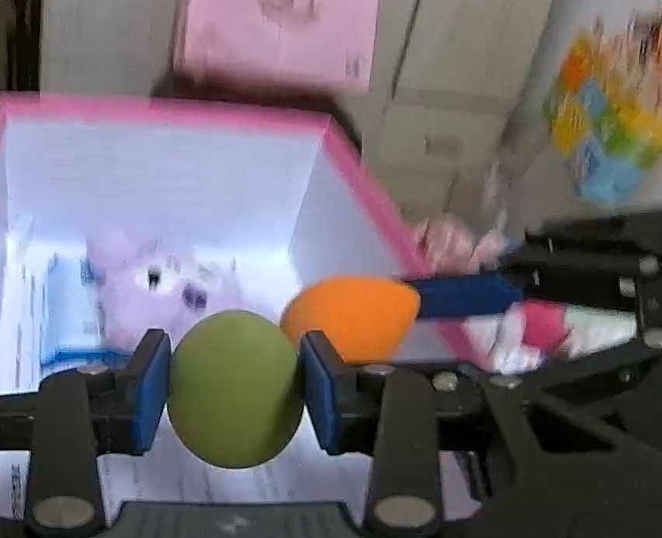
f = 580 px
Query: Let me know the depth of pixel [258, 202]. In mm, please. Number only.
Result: 382
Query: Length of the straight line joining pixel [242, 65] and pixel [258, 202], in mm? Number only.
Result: 563
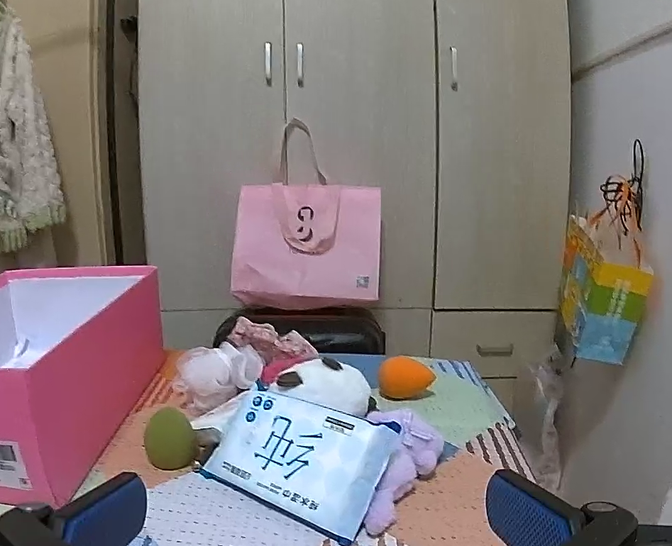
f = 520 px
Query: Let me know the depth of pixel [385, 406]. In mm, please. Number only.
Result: 483
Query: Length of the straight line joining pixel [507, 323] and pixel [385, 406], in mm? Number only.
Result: 933
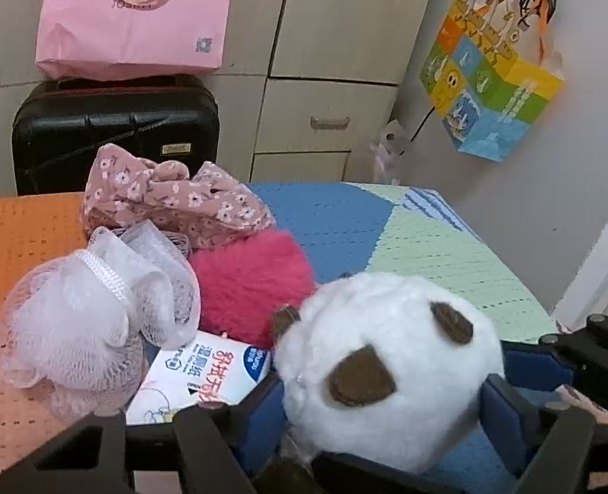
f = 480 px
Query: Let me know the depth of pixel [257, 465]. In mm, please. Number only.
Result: 108
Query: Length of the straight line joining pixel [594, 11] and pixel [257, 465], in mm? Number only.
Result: 814
